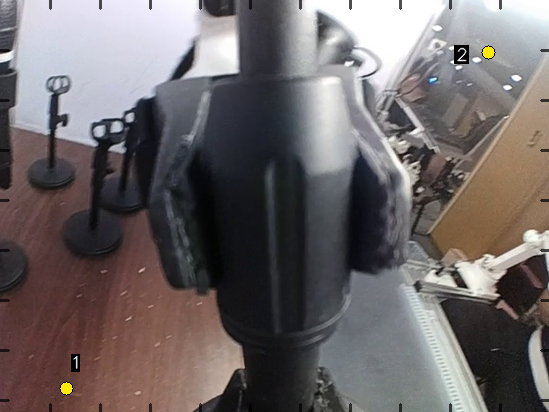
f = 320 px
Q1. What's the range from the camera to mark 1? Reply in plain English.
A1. Mark 1 sits about 12.0 inches away.

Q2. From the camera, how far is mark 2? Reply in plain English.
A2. 104.7 inches from the camera.

